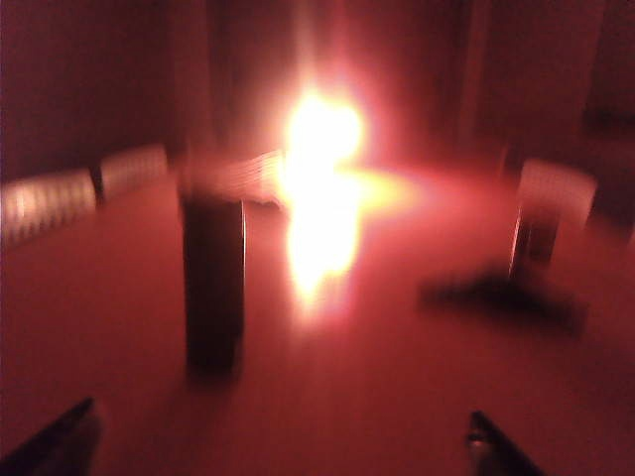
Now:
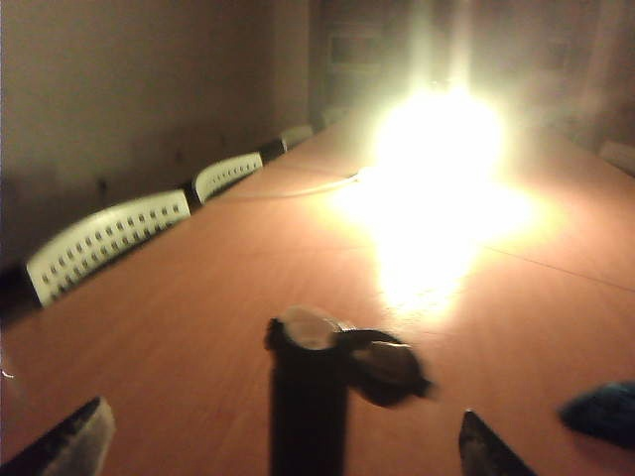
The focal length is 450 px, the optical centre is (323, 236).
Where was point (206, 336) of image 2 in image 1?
[124, 270]
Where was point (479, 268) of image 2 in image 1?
[361, 219]
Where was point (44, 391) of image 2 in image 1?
out of view
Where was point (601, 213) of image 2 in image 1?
[460, 185]
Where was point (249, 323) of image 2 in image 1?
[163, 260]
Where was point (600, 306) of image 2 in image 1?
[450, 234]
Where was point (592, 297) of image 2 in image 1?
[445, 229]
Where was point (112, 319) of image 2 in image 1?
[31, 266]
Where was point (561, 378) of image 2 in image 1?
[414, 270]
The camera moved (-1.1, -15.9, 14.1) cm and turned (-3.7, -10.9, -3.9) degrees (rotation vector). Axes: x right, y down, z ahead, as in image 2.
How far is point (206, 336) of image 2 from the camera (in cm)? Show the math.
Same point in image 1: (124, 270)
Lens distortion: small
Corrected for the turn = (124, 270) rotated by (3.7, 10.9, 3.9) degrees = (219, 230)
Shift in y = 230 - 336 = -106 px
Pixels from centre = 230 - 236 = -6 px
Depth = (focal length * move down - pixels from centre * move ahead) / shift = (450 * (-15.9) - (-6) * 14.1) / (-106) = (-7155 - (-84.6)) / (-106) = -7070.4 / (-106) = 66.7 cm
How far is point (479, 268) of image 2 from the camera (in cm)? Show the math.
Same point in image 1: (361, 219)
Lens distortion: small
Corrected for the turn = (361, 219) rotated by (3.7, 10.9, 3.9) degrees = (452, 194)
Shift in y = 194 - 268 = -74 px
Pixels from centre = 194 - 236 = -42 px
Depth = (focal length * move down - pixels from centre * move ahead) / shift = (450 * (-15.9) - (-42) * 14.1) / (-74) = (-7155 - (-592.2)) / (-74) = -6562.8 / (-74) = 88.7 cm
